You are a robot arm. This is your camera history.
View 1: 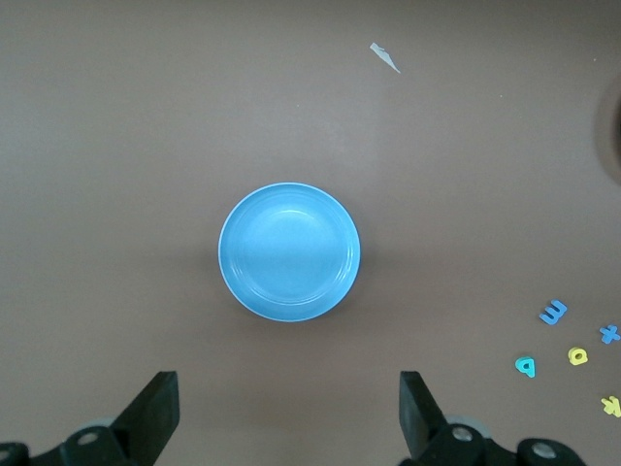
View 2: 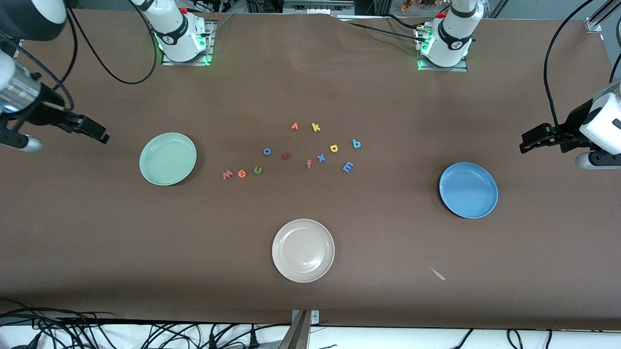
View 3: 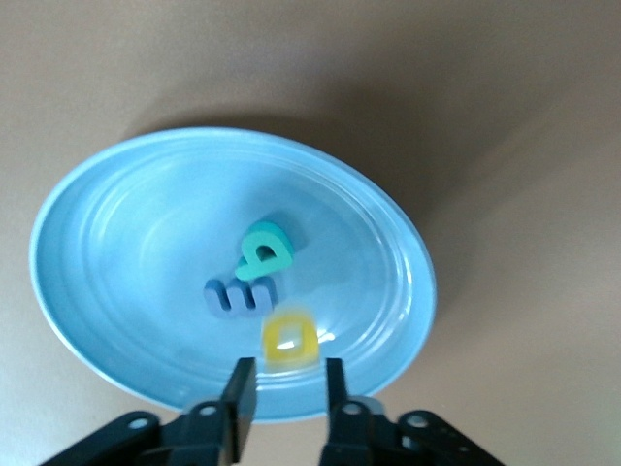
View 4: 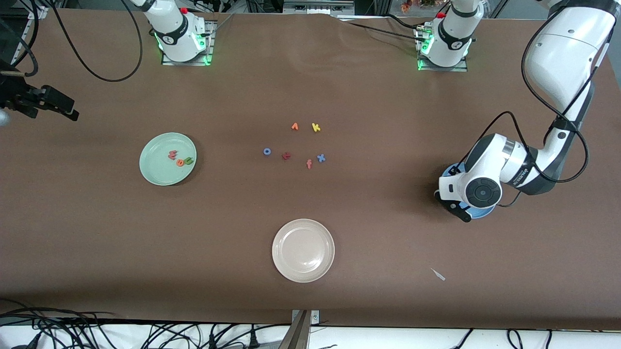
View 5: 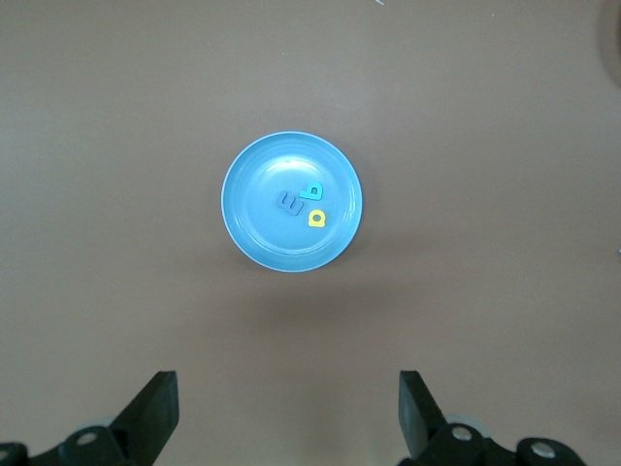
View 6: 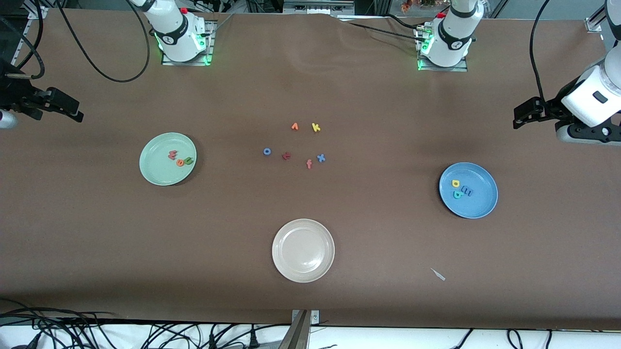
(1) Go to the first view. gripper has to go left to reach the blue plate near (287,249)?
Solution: yes
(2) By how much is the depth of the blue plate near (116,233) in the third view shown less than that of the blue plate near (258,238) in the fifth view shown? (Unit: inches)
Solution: 14.4 in
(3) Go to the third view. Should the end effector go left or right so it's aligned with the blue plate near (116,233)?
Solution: left
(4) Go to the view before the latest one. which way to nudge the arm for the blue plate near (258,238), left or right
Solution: left
